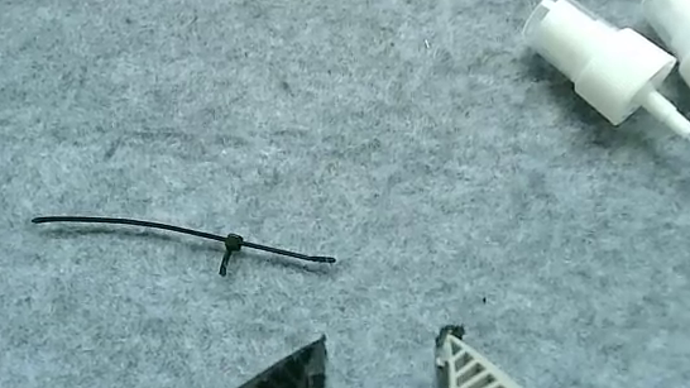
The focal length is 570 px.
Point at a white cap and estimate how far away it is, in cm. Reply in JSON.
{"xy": [614, 66], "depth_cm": 16.3}
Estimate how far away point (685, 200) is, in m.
0.169
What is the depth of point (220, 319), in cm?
18.7
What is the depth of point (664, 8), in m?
0.170
